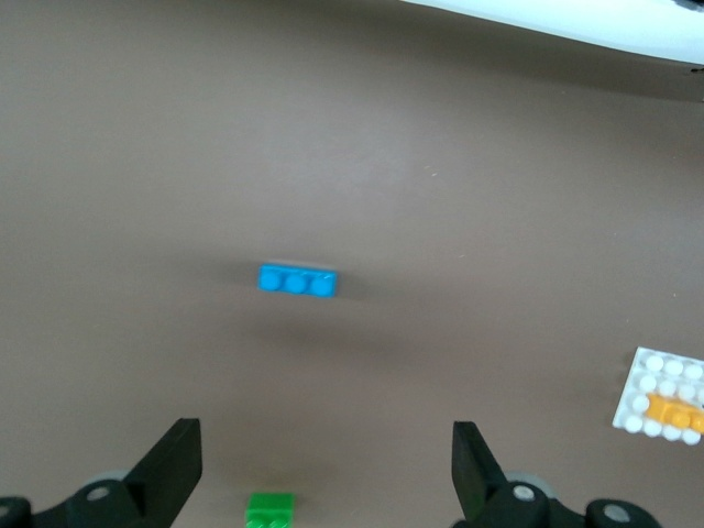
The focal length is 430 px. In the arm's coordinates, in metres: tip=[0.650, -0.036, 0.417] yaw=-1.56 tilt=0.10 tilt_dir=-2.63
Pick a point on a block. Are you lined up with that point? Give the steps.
Block: pixel (287, 279)
Going straight down, the gripper lands at: (333, 261)
Offset right in the image: about -0.057 m
Offset up in the image: about -0.015 m
Image right, in the arm's axes = (cos(yaw), sin(yaw)) = (cos(-1.56), sin(-1.56)) = (0.011, -1.000)
Image up, in the arm's axes = (-sin(yaw), cos(yaw)) = (1.000, 0.011)
Move = offset right * image right + offset up * image up = -0.057 * (0.011, -1.000) + (-0.015) * (1.000, 0.011) = (-0.016, 0.057) m
Target = tip + move = (0.650, -0.036) + (-0.016, 0.057) = (0.634, 0.021) m
Length of the move = sqrt((-0.016)^2 + 0.057^2) = 0.059 m
Lined up (within 0.02 m)? 0.059 >= 0.02, so no
